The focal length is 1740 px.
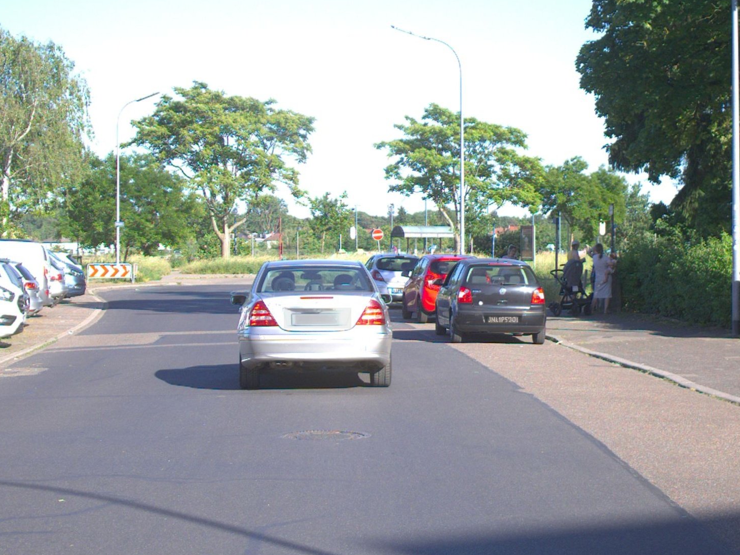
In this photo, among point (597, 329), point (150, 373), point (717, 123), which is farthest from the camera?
point (717, 123)

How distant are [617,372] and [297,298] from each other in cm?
625

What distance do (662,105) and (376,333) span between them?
60.9 ft

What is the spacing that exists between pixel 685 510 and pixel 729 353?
644 inches

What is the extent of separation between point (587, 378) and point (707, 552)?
41.4ft

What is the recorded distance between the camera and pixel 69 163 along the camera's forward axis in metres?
79.1

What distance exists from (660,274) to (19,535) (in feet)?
94.7

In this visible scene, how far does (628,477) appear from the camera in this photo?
467 inches

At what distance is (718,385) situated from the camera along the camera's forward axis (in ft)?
68.4

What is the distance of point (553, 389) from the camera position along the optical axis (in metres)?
19.5

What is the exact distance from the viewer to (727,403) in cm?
1855

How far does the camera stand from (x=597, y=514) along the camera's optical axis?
10129 mm

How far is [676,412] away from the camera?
55.0 ft

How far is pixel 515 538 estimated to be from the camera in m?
9.27

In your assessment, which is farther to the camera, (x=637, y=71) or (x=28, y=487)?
(x=637, y=71)

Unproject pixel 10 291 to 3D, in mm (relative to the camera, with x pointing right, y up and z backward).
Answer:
(-5944, -227, -28797)

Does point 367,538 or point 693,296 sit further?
point 693,296

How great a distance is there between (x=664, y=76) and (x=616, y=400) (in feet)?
57.5

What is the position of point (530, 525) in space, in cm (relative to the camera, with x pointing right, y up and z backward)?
(91, -138, -978)

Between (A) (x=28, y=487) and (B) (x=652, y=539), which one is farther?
(A) (x=28, y=487)

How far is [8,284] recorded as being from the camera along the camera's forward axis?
29039 millimetres

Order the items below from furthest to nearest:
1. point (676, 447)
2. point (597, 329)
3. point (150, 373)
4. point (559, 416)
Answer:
point (597, 329), point (150, 373), point (559, 416), point (676, 447)

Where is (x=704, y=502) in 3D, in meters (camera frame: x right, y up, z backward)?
(2.05, -1.37, -10.66)
